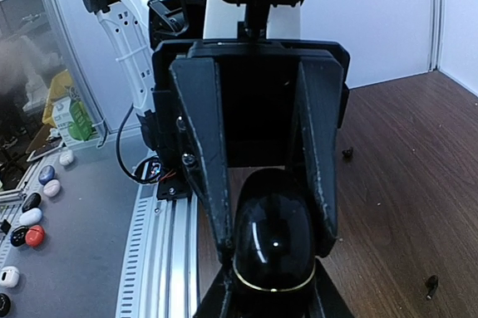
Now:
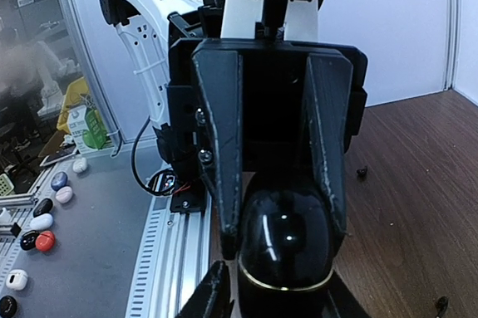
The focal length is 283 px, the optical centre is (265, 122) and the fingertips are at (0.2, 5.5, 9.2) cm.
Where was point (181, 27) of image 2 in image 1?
[161, 13]
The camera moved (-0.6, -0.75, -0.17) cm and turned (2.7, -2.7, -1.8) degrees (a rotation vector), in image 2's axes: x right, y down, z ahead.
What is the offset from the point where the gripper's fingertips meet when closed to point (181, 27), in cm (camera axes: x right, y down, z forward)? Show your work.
Match in image 1: (161, 13)
Lens distortion: too large to triangulate
Depth by eye: about 24.5 cm
Right of the camera: about -7.8 cm
Down from the camera: about -8.9 cm
From the fingertips = (right, down, depth) - fingertips = (-7.8, -8.9, 24.5) - (0.2, 5.5, 9.2) = (-8.0, -14.4, 15.3) cm
Between the fingers? no
